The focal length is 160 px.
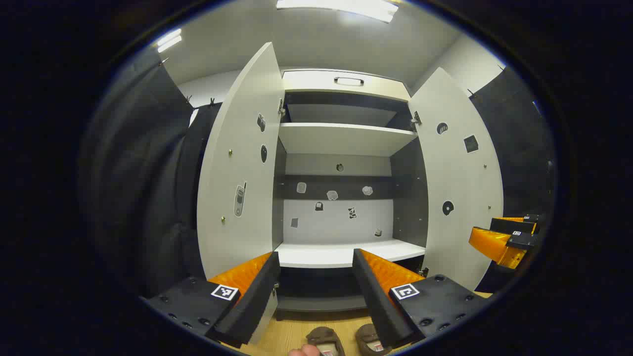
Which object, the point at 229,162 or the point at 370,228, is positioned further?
the point at 370,228

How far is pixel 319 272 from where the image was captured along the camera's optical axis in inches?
24.75

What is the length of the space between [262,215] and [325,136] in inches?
14.29

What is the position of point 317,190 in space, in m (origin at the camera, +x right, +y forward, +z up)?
(0.011, 0.704, -0.050)

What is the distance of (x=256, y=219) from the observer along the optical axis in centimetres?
29.2

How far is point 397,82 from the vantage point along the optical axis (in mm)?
488

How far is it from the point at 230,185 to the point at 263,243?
204mm

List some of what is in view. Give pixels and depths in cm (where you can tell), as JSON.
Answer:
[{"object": "wooden floor", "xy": [286, 331]}, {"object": "shoe cabinet", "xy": [341, 133], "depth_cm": 49.8}]

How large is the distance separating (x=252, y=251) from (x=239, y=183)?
15.2 cm

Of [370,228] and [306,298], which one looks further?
[370,228]

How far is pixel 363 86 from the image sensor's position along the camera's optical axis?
0.49 m

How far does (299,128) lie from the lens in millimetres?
476

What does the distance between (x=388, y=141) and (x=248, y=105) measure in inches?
19.47

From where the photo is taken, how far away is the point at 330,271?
62.9 centimetres

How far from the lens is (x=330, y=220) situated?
681 mm

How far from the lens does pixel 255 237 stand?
0.923ft

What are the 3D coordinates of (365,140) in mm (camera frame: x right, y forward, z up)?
(185, 543, 167)

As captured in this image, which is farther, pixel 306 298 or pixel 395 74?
pixel 395 74
